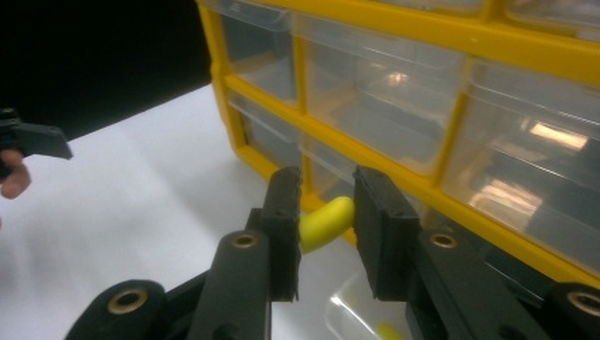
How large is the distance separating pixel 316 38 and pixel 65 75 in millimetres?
427

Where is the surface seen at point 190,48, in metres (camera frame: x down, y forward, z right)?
(-0.209, 0.530, -0.189)

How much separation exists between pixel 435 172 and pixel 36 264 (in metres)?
0.381

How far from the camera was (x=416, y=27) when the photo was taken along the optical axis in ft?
0.479

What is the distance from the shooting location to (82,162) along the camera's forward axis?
42.7cm

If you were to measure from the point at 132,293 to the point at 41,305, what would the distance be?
0.313 metres

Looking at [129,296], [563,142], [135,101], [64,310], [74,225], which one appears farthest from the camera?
[135,101]

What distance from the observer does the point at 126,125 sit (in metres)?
0.488

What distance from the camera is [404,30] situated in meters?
0.151

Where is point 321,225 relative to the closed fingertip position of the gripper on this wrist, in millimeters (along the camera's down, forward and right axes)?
(8, -31, -3)

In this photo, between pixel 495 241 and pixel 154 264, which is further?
pixel 154 264

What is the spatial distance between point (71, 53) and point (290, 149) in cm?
36.0

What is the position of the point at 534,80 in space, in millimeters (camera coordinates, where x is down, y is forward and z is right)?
(-35, 121, 93)

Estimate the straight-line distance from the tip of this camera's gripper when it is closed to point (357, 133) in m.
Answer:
0.124

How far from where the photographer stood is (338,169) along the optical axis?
243mm

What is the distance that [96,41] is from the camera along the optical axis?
0.440 meters

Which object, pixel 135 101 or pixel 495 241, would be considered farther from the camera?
pixel 135 101

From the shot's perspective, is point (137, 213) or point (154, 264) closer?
point (154, 264)

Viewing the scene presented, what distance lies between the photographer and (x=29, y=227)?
0.345 m

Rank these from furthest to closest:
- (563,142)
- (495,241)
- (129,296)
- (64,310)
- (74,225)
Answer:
(74,225) → (64,310) → (495,241) → (563,142) → (129,296)

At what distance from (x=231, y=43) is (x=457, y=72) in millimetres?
231

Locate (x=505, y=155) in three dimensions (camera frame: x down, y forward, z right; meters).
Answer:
(-0.007, 0.151, 0.102)

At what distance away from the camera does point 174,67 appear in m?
0.527

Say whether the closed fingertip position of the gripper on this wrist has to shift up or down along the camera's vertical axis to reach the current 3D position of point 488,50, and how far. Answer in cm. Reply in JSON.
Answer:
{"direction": "up", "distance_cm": 5.6}

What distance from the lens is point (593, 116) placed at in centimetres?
11.2

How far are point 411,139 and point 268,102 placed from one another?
0.474ft

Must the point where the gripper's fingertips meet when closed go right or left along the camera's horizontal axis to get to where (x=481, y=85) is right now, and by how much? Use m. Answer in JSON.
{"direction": "right", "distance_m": 0.071}
